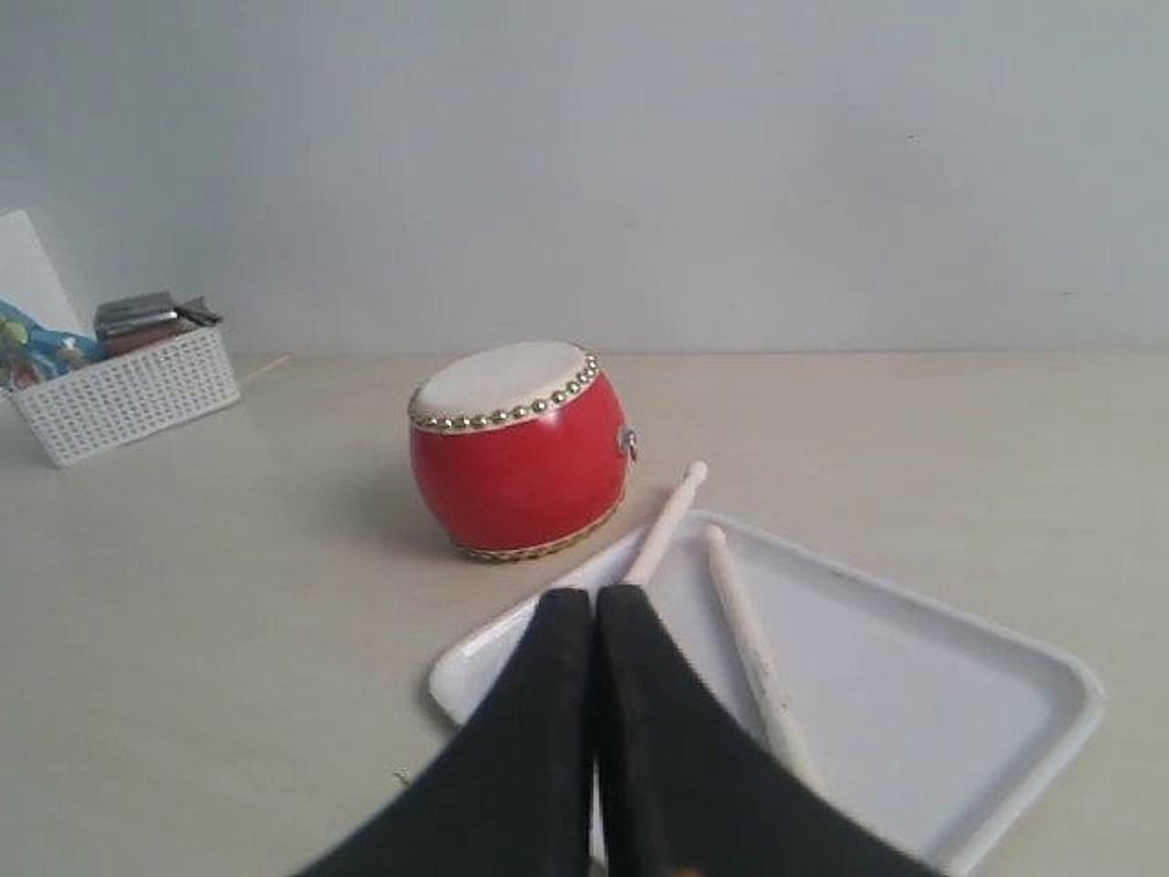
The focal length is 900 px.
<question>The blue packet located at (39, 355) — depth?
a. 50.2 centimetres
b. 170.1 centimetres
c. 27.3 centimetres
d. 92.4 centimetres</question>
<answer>d</answer>
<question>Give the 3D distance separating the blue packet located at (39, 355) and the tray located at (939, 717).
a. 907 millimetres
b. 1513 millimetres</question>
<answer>a</answer>
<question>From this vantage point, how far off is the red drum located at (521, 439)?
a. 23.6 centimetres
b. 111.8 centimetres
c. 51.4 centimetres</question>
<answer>c</answer>
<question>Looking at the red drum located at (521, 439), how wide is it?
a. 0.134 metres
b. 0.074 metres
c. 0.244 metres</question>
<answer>a</answer>
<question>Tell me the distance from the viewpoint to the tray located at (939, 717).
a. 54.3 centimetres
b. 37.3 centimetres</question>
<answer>b</answer>
